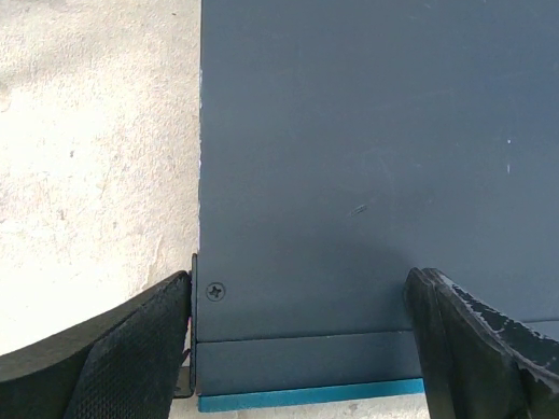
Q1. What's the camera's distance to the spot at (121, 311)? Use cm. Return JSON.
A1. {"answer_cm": 10.9}

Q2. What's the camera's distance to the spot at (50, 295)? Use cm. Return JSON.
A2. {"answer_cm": 17.7}

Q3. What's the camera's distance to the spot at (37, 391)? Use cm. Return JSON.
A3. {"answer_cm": 6.8}

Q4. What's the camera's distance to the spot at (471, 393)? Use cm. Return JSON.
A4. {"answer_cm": 8.5}

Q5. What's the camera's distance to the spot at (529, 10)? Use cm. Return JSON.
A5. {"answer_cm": 17.3}

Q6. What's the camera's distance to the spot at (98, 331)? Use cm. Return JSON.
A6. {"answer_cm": 9.7}

